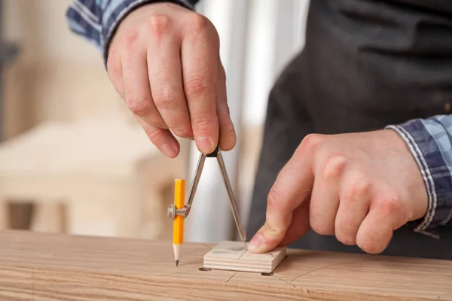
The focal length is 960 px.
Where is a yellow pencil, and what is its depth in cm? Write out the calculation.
Pixel: (178, 217)
Edge pixels: (176, 266), (180, 179)
Size in pixels = sqrt((180 - 176)**2 + (266 - 179)**2) = 87 px
Physical size ~ 6.1 cm
Distance = focal length * physical size / size in pixels = 960 * 6.1 / 87 = 67.3 cm
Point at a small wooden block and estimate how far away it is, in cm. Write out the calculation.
Pixel: (242, 258)
Edge pixels: (204, 256), (285, 257)
Size in pixels = sqrt((285 - 204)**2 + (257 - 256)**2) = 81 px
Physical size ~ 5.6 cm
Distance = focal length * physical size / size in pixels = 960 * 5.6 / 81 = 66.4 cm
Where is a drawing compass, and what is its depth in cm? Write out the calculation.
Pixel: (194, 186)
Edge pixels: (200, 154), (245, 249)
Size in pixels = sqrt((245 - 200)**2 + (249 - 154)**2) = 105 px
Physical size ~ 7.5 cm
Distance = focal length * physical size / size in pixels = 960 * 7.5 / 105 = 68.6 cm
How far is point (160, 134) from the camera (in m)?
0.720
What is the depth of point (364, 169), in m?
0.667
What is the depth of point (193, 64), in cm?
67.5
